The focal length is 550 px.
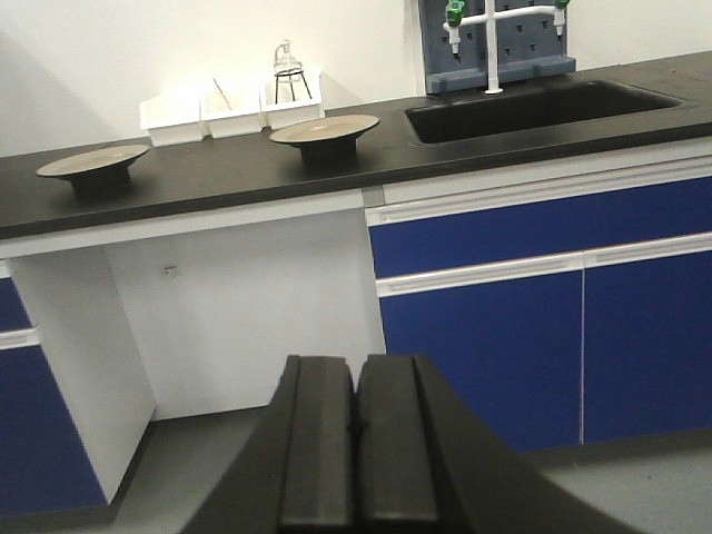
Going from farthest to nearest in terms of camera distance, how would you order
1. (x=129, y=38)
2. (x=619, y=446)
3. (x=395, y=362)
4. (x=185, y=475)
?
(x=129, y=38) > (x=185, y=475) > (x=619, y=446) > (x=395, y=362)

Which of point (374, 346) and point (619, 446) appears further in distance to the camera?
point (374, 346)

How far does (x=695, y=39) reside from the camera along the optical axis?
1579 mm

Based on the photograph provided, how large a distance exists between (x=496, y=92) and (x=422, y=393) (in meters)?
1.467

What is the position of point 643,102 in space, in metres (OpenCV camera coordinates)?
(0.607, -0.327, 1.186)

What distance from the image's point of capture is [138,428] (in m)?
1.443

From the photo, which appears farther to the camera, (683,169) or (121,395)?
(121,395)

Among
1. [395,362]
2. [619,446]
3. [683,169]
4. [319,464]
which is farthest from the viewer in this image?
[619,446]

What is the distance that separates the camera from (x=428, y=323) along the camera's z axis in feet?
3.546

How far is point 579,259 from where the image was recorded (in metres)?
1.033

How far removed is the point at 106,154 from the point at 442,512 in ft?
4.275

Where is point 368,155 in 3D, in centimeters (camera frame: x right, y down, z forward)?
(1.8, -19.1, 105.0)

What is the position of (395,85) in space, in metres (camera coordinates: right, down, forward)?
(0.105, -0.497, 1.605)

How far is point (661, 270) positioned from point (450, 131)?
626mm

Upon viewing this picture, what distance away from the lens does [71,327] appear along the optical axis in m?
1.191

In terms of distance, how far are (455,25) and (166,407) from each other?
126.9 centimetres

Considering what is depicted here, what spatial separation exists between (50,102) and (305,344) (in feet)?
3.357

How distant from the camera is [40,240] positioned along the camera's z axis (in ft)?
3.207

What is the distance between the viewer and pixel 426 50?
1540 millimetres

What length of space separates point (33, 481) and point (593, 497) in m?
1.213

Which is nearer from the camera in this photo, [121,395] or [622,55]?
[121,395]

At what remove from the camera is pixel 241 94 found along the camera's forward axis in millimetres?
1588

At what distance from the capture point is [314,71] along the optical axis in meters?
1.483
